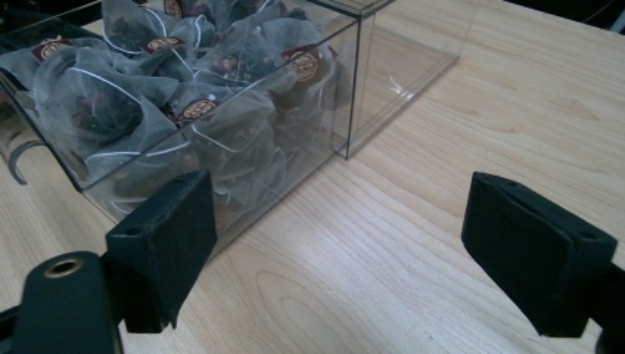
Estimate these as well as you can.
### What's the range from the camera to the box located at <221, 140> in cm?
Maybe 15.1 cm.

### Is point <189, 217> in front of point <171, 173>, as seen from the camera?
Yes

### How far away does point <562, 264> sit from the point where this was shot in cm?
Around 6.4 cm.

### What's the depth to point <139, 152> in cm?
About 13.4 cm.

### Where along the depth axis is point <249, 126>, counting from the camera in cm?
Approximately 15.7 cm.

### Give the depth of point <314, 307> relative to the camera. Report lengths in cm.
Close to 17.7 cm.

### If you stretched a string from point <189, 217> straight to point <314, 307>, how long would it be in cm?
Roughly 12.1 cm in a straight line.

### What's the 3D distance point <249, 126> to the box located at <221, 140> in cm?
Roughly 1.6 cm.

